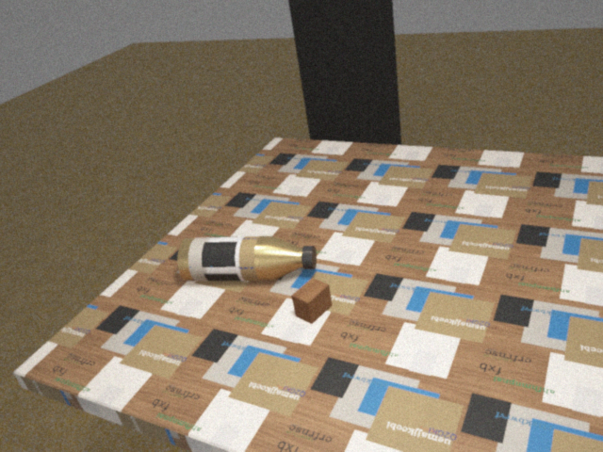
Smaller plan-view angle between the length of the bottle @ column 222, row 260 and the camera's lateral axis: 10 degrees
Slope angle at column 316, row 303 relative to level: 89 degrees
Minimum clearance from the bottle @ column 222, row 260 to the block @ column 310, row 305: 3.3 cm
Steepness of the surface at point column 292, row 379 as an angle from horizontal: 0 degrees
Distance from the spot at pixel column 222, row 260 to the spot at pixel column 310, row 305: 14.1 cm
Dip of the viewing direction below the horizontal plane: 32 degrees
